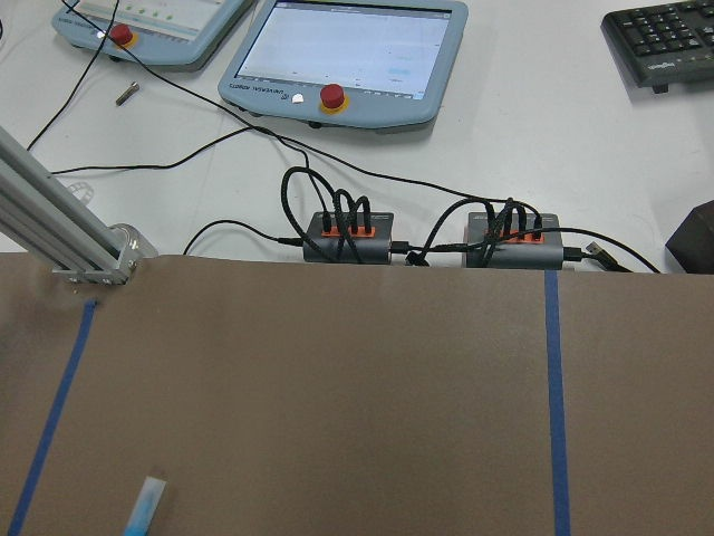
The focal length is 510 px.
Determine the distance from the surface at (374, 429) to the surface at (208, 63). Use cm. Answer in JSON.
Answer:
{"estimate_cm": 61.1}
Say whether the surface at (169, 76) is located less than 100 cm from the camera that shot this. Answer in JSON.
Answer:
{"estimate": true}
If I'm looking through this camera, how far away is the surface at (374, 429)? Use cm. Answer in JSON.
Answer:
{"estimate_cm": 39.0}
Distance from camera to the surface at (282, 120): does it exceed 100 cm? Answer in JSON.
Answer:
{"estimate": false}
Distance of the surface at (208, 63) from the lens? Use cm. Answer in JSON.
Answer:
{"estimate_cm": 76.2}
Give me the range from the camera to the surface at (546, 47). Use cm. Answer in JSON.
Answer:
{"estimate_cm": 68.8}
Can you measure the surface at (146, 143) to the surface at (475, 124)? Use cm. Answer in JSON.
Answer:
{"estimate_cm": 44.2}
